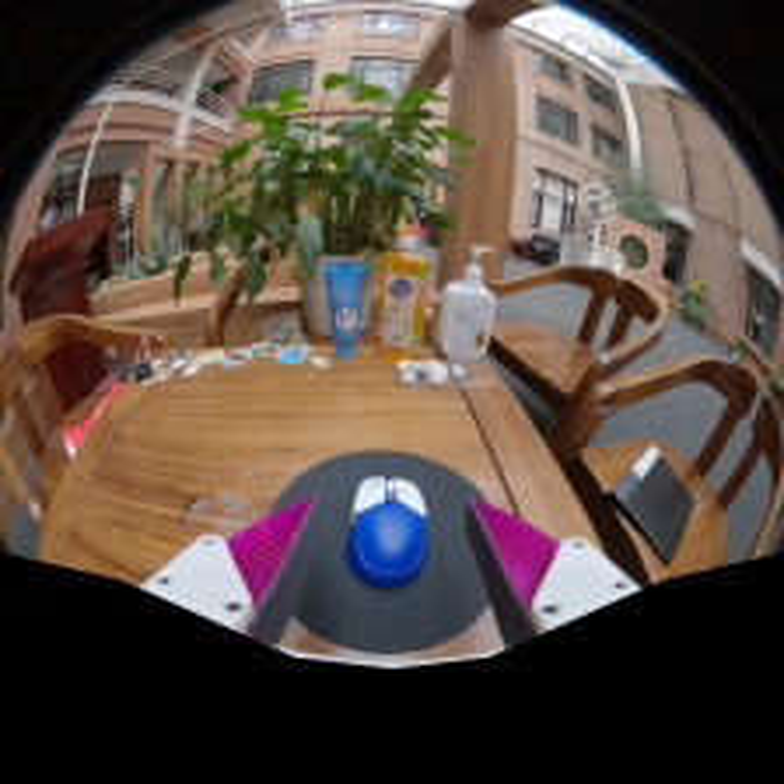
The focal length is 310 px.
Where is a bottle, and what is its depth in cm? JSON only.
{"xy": [404, 274], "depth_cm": 43.6}
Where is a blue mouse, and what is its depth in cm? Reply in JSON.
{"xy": [386, 540], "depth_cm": 20.5}
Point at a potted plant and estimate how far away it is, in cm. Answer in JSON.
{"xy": [299, 201], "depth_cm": 69.5}
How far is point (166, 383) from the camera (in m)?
0.414
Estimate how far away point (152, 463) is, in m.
0.273
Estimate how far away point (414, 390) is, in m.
0.445
